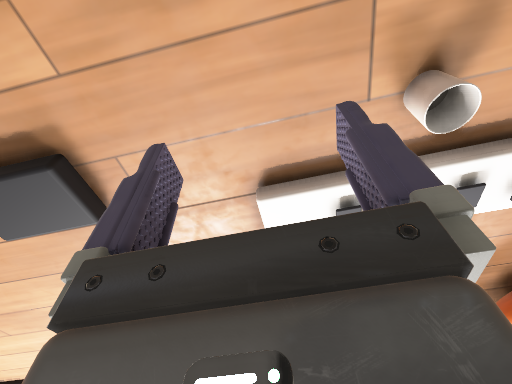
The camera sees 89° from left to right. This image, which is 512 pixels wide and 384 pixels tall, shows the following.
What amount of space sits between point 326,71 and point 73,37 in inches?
11.49

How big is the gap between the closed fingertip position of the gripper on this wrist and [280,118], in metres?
0.23

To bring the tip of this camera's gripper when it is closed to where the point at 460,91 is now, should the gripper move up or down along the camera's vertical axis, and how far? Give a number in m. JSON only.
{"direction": "up", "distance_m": 0.094}

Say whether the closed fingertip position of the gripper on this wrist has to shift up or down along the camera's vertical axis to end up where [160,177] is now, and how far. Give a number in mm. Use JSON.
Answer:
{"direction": "down", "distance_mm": 20}

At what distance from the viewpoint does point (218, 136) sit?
37.4 centimetres

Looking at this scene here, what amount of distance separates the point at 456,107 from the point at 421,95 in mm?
56

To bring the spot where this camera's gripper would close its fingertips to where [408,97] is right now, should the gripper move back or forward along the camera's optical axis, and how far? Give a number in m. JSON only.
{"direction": "forward", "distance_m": 0.181}

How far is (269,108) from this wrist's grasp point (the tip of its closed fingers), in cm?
21.7

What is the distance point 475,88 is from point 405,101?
0.07 m

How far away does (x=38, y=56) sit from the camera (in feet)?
0.99

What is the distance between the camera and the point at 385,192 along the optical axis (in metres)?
0.09

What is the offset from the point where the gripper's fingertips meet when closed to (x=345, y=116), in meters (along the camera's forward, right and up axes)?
(-0.027, 0.045, 0.009)

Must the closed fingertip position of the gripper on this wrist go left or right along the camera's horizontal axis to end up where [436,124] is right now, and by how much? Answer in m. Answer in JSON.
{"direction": "right", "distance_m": 0.229}

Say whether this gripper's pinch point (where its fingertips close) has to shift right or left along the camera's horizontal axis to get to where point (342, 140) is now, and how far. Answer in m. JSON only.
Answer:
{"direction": "right", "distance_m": 0.047}

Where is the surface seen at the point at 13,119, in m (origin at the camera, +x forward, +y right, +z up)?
(0.348, -0.322, 0.096)

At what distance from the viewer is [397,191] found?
82 millimetres

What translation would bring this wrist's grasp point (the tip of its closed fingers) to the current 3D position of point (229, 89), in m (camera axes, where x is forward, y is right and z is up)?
(0.181, -0.032, 0.103)

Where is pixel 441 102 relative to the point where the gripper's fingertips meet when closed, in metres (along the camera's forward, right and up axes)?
(0.192, 0.245, 0.090)

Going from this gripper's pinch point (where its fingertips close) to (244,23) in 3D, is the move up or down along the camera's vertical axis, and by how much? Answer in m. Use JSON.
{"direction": "up", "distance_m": 0.158}

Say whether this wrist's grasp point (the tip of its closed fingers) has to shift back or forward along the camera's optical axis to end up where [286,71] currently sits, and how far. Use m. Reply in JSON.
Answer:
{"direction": "forward", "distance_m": 0.170}
